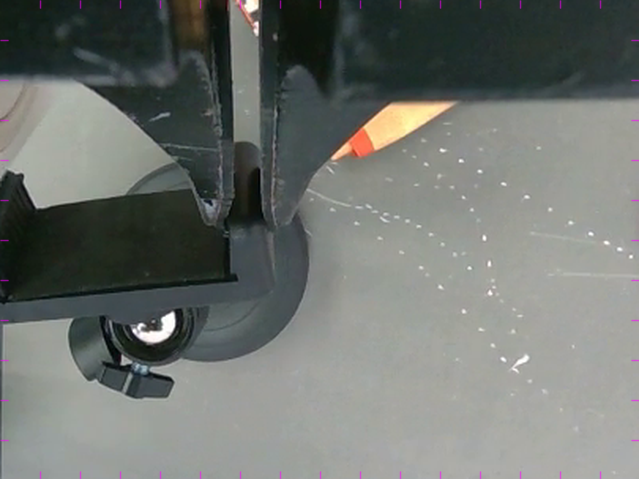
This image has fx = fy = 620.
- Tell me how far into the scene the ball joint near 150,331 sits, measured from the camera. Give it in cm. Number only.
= 16.9
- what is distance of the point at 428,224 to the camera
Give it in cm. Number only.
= 35.4
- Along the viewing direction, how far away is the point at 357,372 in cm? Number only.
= 37.3
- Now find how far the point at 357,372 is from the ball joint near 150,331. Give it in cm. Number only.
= 22.3
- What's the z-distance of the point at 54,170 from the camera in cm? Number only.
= 32.8
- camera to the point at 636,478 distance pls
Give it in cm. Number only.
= 40.6
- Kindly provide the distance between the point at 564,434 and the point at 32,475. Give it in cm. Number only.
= 34.1
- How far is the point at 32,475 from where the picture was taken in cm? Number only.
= 37.2
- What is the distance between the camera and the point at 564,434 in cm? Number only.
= 39.4
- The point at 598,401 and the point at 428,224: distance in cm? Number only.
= 15.8
